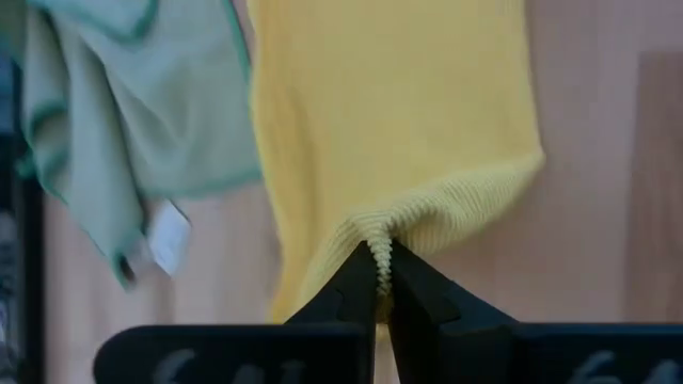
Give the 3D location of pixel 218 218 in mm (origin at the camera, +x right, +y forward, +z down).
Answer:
(-85, 233, 15)

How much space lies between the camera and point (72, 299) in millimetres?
344

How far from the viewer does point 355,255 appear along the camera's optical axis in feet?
0.306

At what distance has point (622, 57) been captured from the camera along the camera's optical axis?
0.123 metres

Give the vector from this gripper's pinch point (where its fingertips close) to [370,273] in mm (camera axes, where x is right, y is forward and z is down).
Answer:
(-4, -29, -1)

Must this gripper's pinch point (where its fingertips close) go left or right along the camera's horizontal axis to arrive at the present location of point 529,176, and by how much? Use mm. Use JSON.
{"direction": "right", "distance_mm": 64}

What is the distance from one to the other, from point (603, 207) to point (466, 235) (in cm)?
5.0

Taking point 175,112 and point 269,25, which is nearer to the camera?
point 269,25

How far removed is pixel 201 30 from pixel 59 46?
200 mm

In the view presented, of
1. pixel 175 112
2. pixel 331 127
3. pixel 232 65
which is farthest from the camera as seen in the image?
pixel 175 112

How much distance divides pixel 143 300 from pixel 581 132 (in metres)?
0.315

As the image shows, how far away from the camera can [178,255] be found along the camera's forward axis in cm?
25.4

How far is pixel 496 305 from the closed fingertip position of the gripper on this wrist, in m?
0.072

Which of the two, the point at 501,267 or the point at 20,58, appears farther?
the point at 20,58

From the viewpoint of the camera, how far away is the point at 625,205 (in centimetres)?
12.4

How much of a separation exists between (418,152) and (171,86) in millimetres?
180

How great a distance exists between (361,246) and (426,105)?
0.086 meters

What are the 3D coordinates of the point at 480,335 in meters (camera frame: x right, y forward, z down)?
(0.017, 0.043, 0.018)

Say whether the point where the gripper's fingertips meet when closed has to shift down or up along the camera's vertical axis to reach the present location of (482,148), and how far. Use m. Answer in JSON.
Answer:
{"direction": "up", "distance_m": 0.039}

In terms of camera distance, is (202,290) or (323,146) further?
(202,290)

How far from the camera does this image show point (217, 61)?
8.70 inches

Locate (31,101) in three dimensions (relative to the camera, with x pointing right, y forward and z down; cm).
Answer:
(-27.9, 30.4, -8.4)

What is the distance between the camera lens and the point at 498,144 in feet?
0.467

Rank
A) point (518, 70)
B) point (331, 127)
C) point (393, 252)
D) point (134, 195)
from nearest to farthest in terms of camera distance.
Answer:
point (393, 252) → point (518, 70) → point (331, 127) → point (134, 195)

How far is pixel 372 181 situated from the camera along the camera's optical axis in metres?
0.167

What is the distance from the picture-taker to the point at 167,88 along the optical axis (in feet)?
0.774
